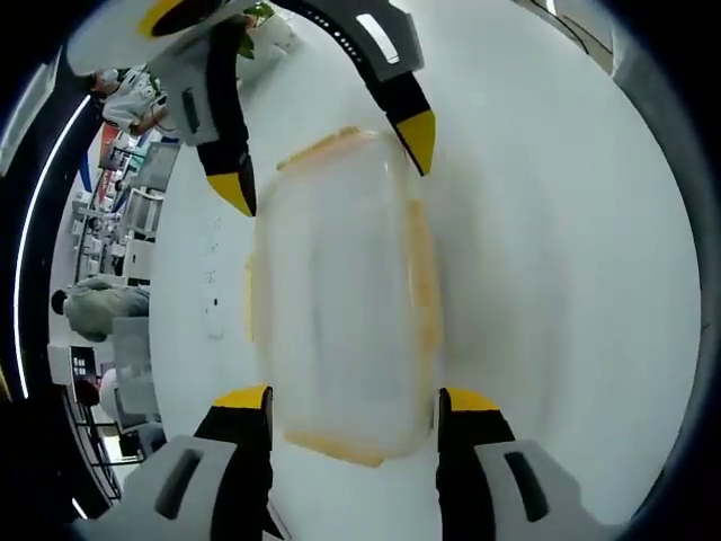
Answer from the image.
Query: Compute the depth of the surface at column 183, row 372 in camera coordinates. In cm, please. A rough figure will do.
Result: 37 centimeters.
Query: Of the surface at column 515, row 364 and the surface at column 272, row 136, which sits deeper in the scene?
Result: The surface at column 272, row 136 sits farther back.
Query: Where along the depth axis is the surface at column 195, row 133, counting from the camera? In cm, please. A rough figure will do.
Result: The depth is 8 centimeters.
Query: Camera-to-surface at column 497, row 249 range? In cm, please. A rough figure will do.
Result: Maybe 14 centimeters.
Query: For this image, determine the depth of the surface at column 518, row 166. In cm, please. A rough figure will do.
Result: It's roughly 13 centimeters from the lens.
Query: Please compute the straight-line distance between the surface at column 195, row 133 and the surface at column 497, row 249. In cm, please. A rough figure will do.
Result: Straight line: 19 centimeters.
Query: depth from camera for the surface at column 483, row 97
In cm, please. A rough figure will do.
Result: It's 15 centimeters away.
